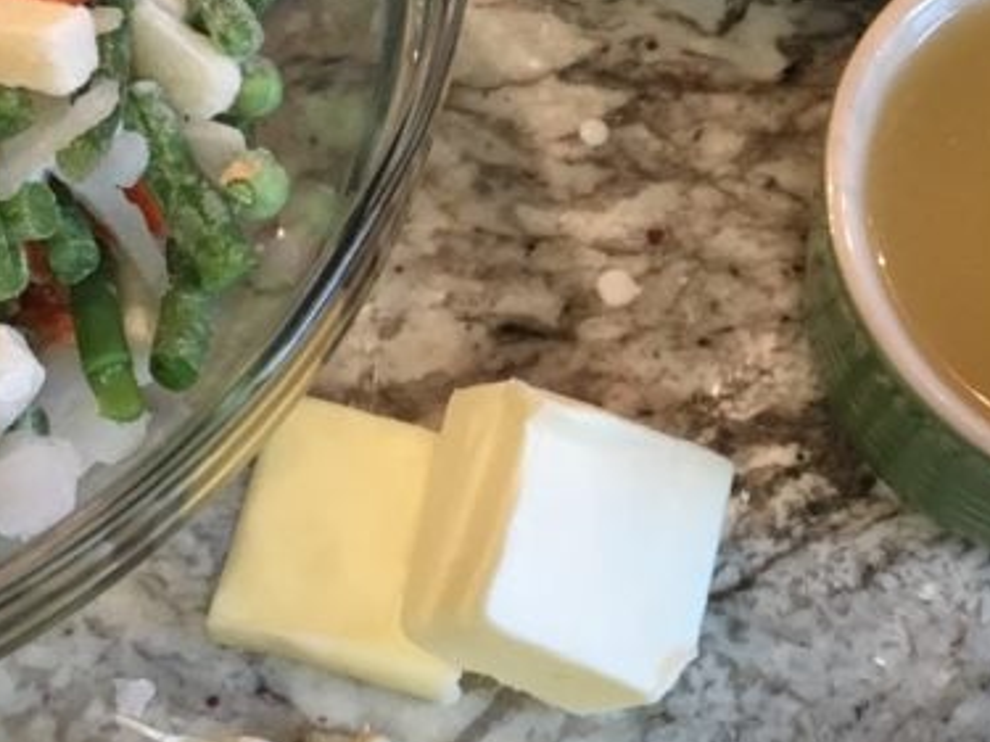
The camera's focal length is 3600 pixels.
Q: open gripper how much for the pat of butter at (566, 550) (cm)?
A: Roughly 4.5 cm
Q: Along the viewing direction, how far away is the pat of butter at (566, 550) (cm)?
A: Roughly 50.2 cm
